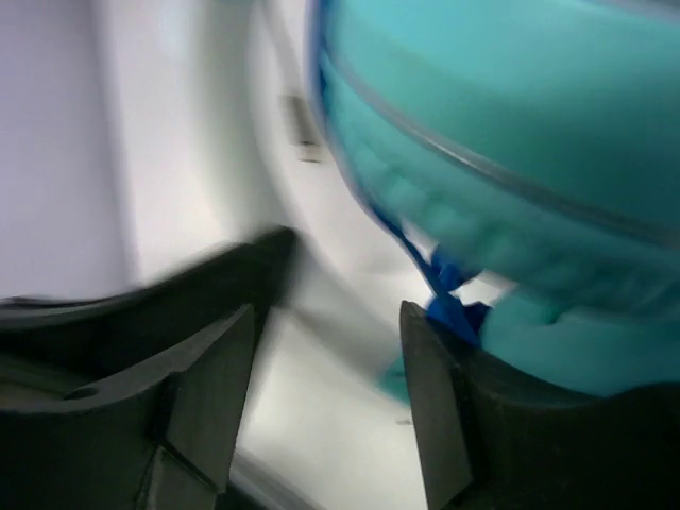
Does the spot at pixel (170, 428) appear closer to the camera than the spot at pixel (265, 204) in this picture?
yes
Compare the depth of the spot at pixel (225, 231) and the spot at pixel (480, 386). Which is farther?
the spot at pixel (225, 231)
From the spot at pixel (356, 427), how far is the spot at pixel (480, 386)?
approx. 26.3 cm
How much distance separates the camera from the spot at pixel (356, 427)?
approx. 31.5 cm
How much deeper does the spot at pixel (33, 235) sit in the image than the spot at pixel (167, 104)?
approx. 10.3 cm
how far apart the spot at pixel (225, 231) and the spot at pixel (265, 204)
approx. 7.4 cm
What's the spatial distance between the spot at pixel (170, 428) and the spot at pixel (33, 235)?
approx. 62.8 cm
